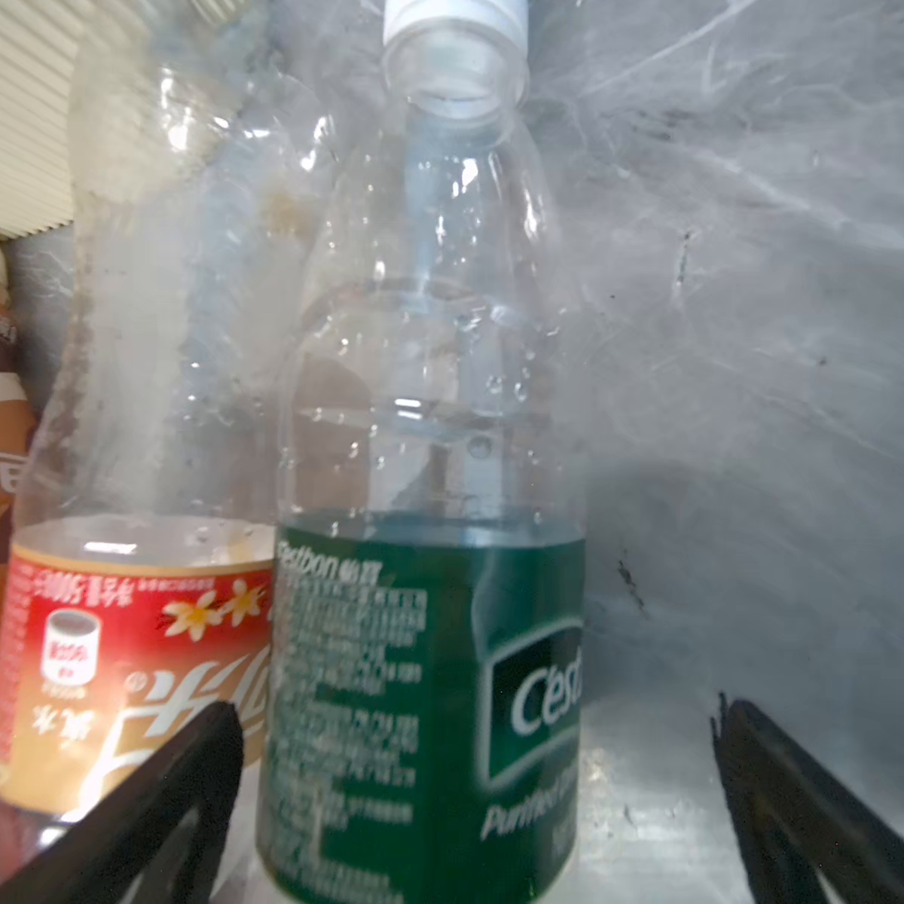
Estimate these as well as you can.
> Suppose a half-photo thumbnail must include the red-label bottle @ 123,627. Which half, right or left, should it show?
left
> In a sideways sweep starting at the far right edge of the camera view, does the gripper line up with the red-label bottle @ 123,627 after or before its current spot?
after
